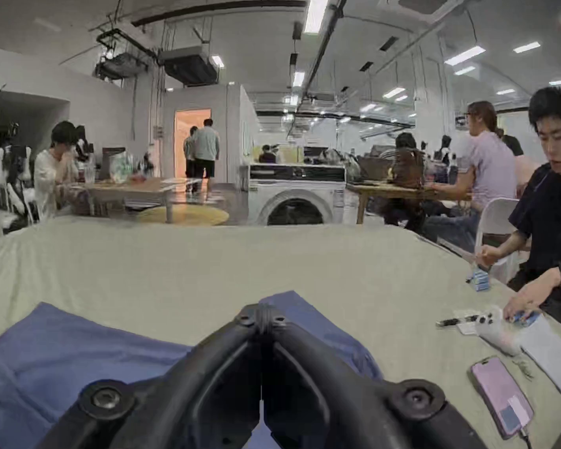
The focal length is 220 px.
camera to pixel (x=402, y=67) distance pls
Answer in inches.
216.2 inches.
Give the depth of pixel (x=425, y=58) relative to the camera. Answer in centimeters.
444.5 centimeters.
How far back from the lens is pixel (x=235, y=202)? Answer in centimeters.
460.6 centimeters.
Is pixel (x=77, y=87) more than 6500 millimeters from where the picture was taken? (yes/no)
No.
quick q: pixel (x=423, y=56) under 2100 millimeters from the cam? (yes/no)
No.
